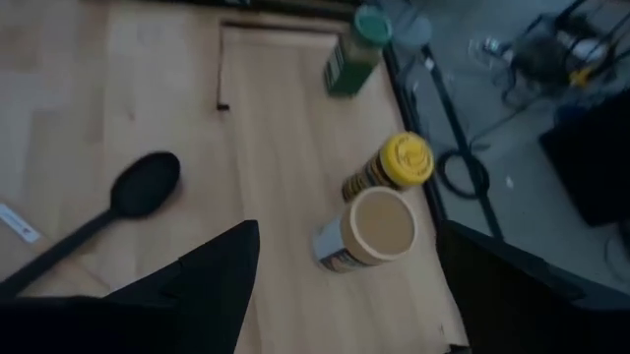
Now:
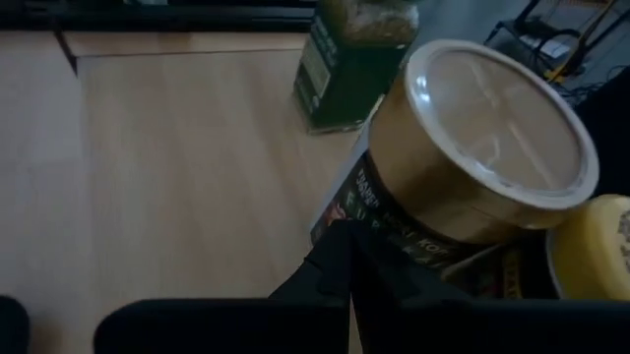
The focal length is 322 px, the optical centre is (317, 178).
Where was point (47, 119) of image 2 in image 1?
[174, 63]
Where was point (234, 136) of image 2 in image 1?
[291, 92]
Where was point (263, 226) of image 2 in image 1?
[299, 135]
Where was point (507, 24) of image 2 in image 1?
[547, 17]
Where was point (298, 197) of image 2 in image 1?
[316, 126]
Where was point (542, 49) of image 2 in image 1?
[576, 48]
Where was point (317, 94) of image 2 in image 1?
[333, 80]
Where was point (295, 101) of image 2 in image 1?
[323, 79]
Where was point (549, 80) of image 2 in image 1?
[570, 84]
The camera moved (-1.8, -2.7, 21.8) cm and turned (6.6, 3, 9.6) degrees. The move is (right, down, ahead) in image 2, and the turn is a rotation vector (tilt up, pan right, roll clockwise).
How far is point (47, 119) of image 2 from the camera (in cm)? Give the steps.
Match in image 1: (174, 63)
Lens distortion: small
With the camera's turn undone = (174, 63) rotated by (-6.6, -3, -9.6) degrees = (144, 127)
Parallax in x = 144 - 47 = 97 px
Pixels from centre = 144 - 317 = -173 px
Depth = (focal length × move right - pixels from centre × move ahead) / parallax = (322 × (-1.8) - (-173) × 21.8) / 97 = (-579.6 - (-3771.4)) / 97 = 3191.8 / 97 = 32.9 cm
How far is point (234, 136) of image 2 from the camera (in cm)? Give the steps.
Match in image 1: (291, 92)
Lens distortion: small
With the camera's turn undone = (291, 92) rotated by (-6.6, -3, -9.6) degrees = (264, 137)
Parallax in x = 264 - 234 = 30 px
Pixels from centre = 264 - 317 = -53 px
Depth = (focal length × move right - pixels from centre × move ahead) / parallax = (322 × (-1.8) - (-53) × 21.8) / 30 = (-579.6 - (-1155.4)) / 30 = 575.8 / 30 = 19.2 cm
